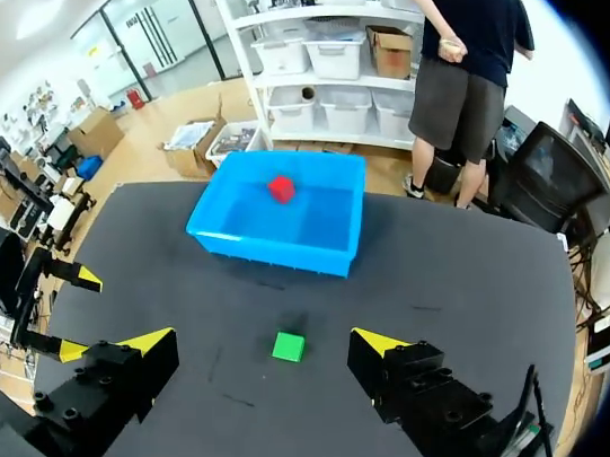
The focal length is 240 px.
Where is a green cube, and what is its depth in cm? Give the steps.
Pixel: (290, 345)
Edge pixels: (275, 344), (303, 351)
Apparent size = √((303 - 275)² + (351 - 344)²) = 29 px
True size ≈ 3.2 cm
Distance = focal length · true size / apparent size = 240 · 3.2 / 29 = 26.5 cm
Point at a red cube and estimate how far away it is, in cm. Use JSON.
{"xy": [282, 189], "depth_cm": 36.2}
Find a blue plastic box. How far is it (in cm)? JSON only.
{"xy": [310, 233], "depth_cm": 34.6}
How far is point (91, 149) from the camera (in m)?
2.15
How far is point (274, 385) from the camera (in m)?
0.26
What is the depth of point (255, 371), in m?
0.27
